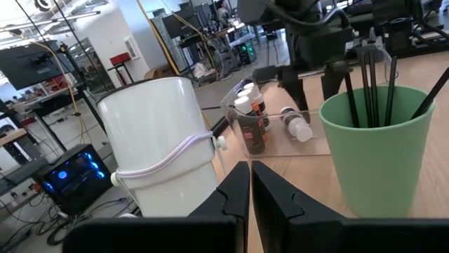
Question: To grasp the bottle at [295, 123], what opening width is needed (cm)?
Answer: 3 centimetres

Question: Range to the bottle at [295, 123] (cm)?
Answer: 33 centimetres

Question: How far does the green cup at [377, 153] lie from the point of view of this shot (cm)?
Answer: 18 centimetres

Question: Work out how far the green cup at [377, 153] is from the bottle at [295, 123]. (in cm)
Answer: 16 centimetres

